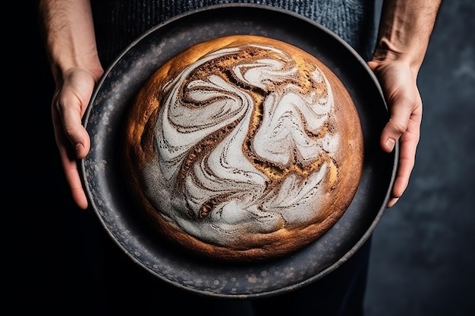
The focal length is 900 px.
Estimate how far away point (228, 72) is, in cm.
105.1
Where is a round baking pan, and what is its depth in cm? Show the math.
Location: (166, 251)
Edge pixels: (86, 129), (391, 181)
Span in pixels = √((391 − 86)² + (181 − 129)²) = 309 px
Real span ≈ 38.1 cm
Depth = focal length × real span / span in pixels = 900 × 38.1 / 309 = 111.0 cm
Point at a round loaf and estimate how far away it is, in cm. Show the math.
Location: (243, 148)
Edge pixels: (124, 146), (361, 148)
Span in pixels = √((361 − 124)² + (148 − 146)²) = 237 px
Real span ≈ 27.5 cm
Depth = focal length × real span / span in pixels = 900 × 27.5 / 237 = 104.4 cm
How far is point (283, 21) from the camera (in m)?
1.119
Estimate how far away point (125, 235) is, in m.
1.093
